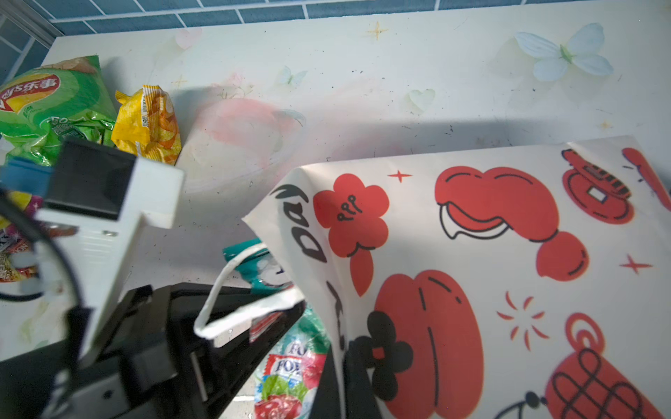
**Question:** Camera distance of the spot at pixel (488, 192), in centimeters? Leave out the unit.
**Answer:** 14.2

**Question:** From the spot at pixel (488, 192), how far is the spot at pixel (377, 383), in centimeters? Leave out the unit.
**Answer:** 11.6

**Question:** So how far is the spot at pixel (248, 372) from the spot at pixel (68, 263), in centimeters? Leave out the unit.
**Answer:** 10.3

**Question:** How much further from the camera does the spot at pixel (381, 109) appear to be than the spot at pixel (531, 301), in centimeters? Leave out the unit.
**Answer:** 20.1

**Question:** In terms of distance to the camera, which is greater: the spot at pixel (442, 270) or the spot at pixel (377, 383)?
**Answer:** spot at pixel (442, 270)

